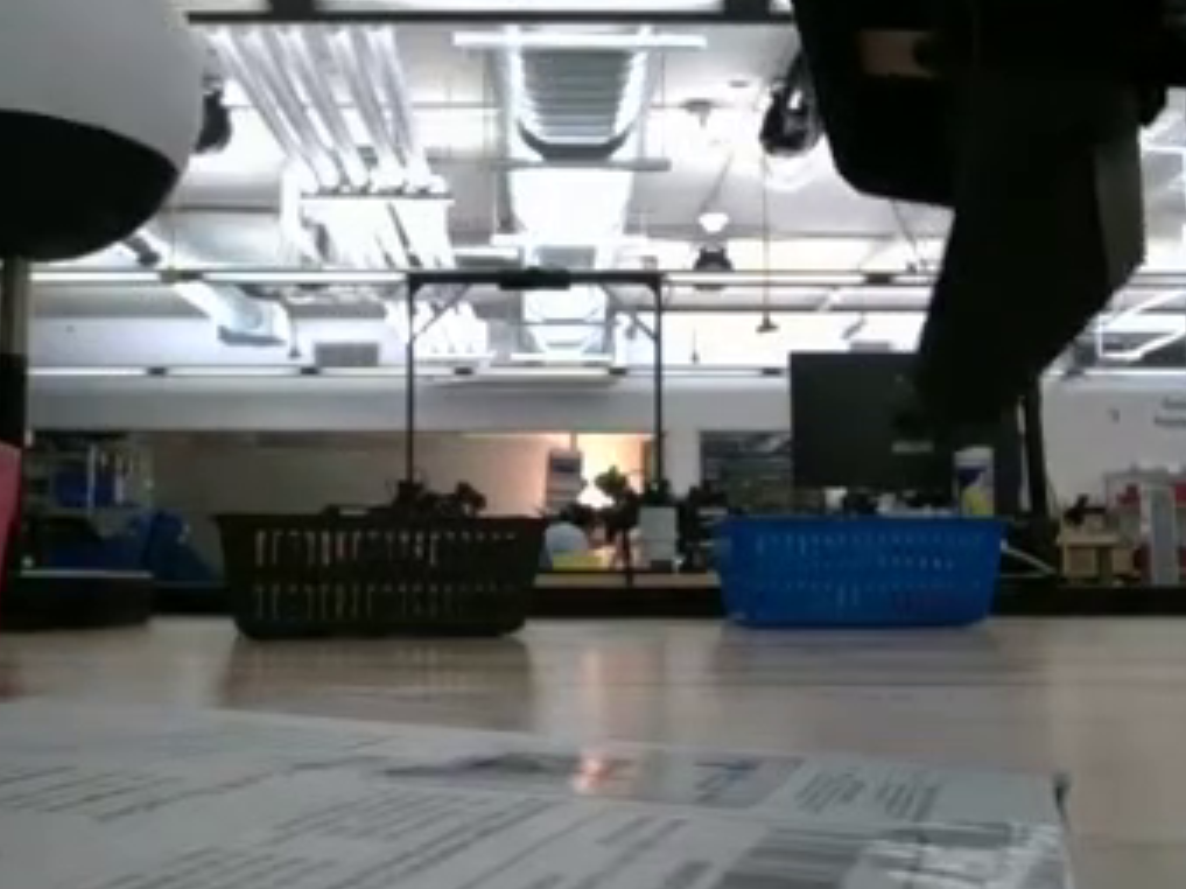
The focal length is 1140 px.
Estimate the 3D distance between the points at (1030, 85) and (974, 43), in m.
0.022
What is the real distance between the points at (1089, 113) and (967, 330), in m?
0.041
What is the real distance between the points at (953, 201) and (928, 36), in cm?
4.1
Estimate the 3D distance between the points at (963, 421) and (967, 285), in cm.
1.7
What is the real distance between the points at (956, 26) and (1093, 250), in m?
0.039
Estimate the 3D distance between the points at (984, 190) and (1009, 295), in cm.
1.6
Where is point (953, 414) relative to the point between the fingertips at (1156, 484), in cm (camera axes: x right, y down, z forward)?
-1.5, -0.8, 1.7
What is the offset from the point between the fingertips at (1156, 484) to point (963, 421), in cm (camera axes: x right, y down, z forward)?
-1.3, -0.7, 1.9
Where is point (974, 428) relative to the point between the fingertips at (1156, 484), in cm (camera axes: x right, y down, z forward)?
-1.1, -0.6, 2.1
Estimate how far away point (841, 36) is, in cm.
20.2
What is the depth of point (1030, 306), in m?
0.145
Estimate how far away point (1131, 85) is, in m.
0.164
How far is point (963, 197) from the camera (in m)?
0.147
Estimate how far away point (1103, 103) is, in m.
0.155
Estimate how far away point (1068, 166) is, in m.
0.149
